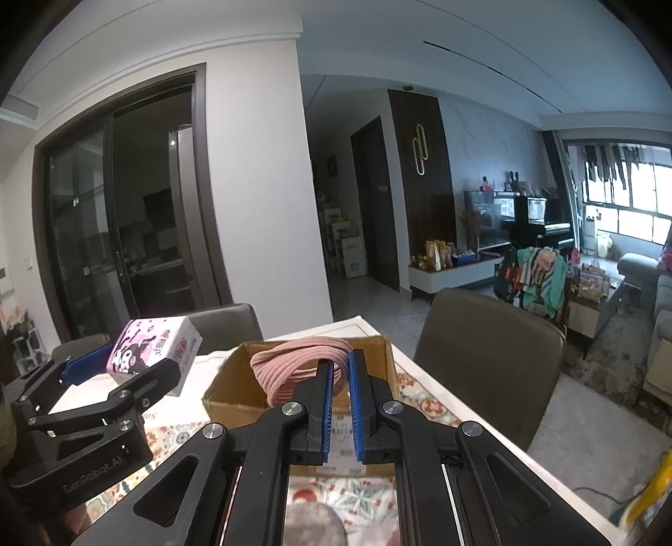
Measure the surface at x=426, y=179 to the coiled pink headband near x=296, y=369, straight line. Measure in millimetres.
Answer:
2808 mm
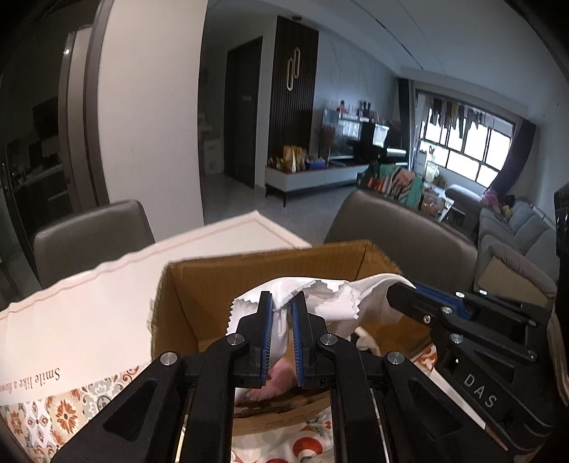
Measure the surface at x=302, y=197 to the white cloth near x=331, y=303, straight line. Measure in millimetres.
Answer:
2724 mm
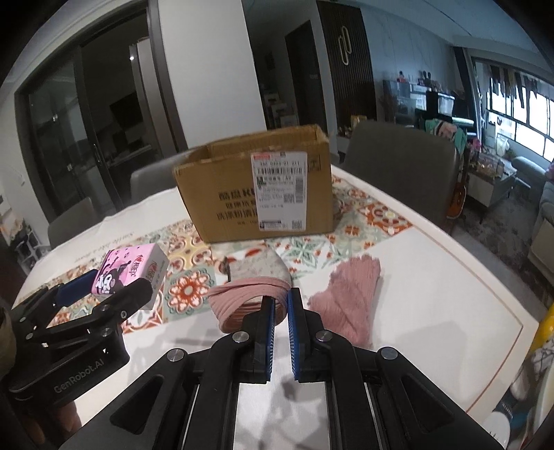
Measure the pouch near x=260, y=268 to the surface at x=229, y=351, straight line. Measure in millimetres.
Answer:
210 mm
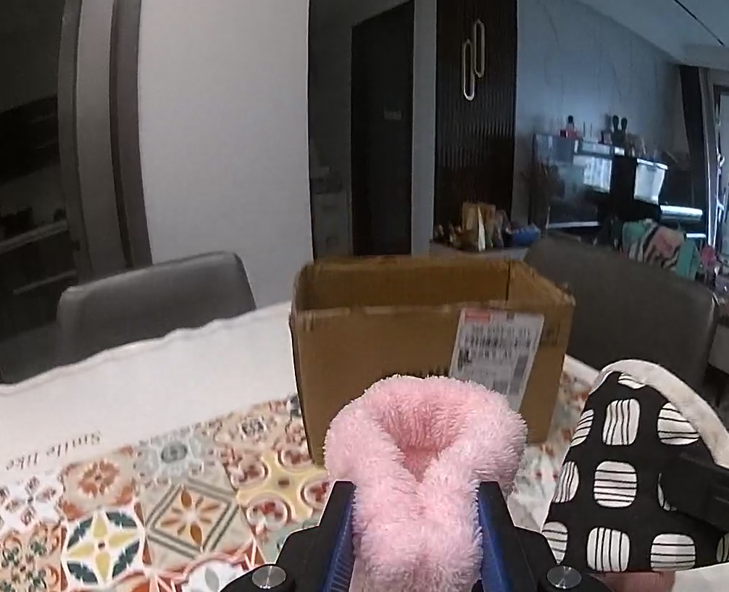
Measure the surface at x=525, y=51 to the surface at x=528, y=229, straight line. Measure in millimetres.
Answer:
1367 mm
